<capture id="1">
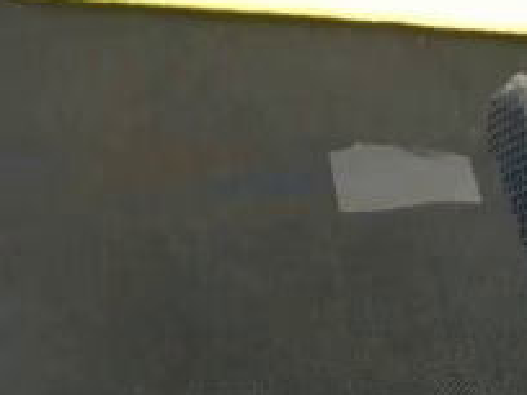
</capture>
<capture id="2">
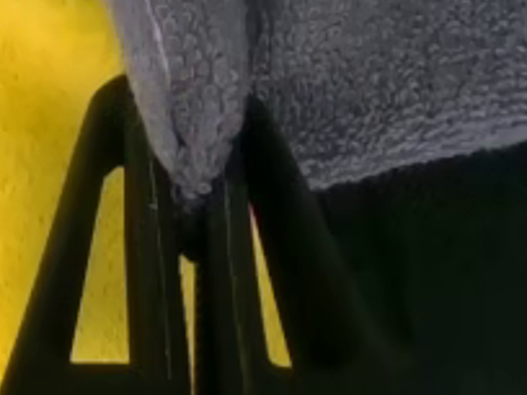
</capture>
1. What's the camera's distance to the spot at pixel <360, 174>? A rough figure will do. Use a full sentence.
The distance between the lens and the spot at pixel <360, 174> is 16 cm.
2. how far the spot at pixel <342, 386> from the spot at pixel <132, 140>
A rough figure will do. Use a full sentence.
distance from the spot at pixel <342, 386> to the spot at pixel <132, 140> is roughly 5 cm
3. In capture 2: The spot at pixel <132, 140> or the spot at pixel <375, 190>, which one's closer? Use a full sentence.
Comparing the spot at pixel <375, 190> with the spot at pixel <132, 140>, the nearer to the camera is the spot at pixel <132, 140>.
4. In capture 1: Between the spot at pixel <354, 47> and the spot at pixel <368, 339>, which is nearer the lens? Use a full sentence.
In the comparison between the spot at pixel <368, 339> and the spot at pixel <354, 47>, the closer to the camera is the spot at pixel <368, 339>.
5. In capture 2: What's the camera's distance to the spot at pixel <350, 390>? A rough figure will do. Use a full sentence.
The range from the camera to the spot at pixel <350, 390> is 9 cm.
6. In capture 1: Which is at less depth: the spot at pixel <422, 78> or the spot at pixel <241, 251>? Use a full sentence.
Looking at the spot at pixel <422, 78> and the spot at pixel <241, 251>, the camera sits closer to the spot at pixel <241, 251>.
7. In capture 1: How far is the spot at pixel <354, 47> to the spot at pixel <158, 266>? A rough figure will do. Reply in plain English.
Straight-line distance, the spot at pixel <354, 47> to the spot at pixel <158, 266>: 16 cm.
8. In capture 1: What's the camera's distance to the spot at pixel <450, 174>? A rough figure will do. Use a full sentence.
From the lens, the spot at pixel <450, 174> is about 37 cm away.
